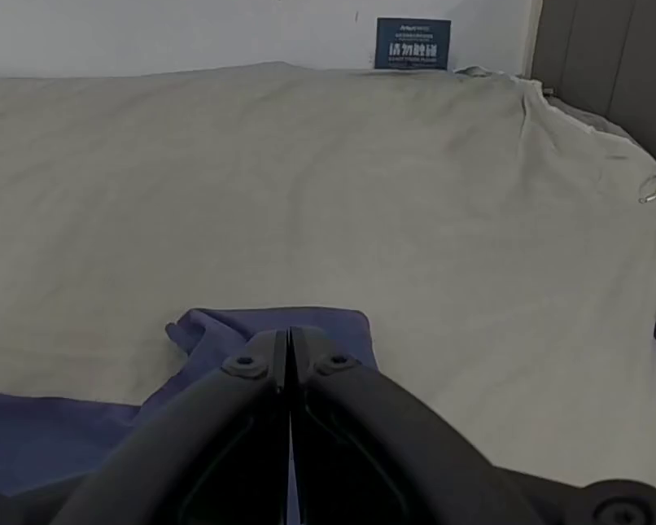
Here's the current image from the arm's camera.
Prompt: Tell me how far into the scene point x=337, y=190 sits, measured from the camera. Give it in cm.
Response: 54.8

Prompt: I need to know which of point x=584, y=347 and point x=143, y=42 is farther from the camera.
Response: point x=143, y=42

Prompt: which one closer to camera, point x=262, y=319 or point x=80, y=451?
Response: point x=80, y=451

Prompt: At what distance from the camera does point x=594, y=340 appear (cm)?
Response: 37.0

Prompt: Tell me the distance from the camera to point x=620, y=359. Give it in cm.
Response: 35.2

Prompt: How far is it from point x=80, y=451 over to point x=584, y=347 (cm)?
Response: 39.7

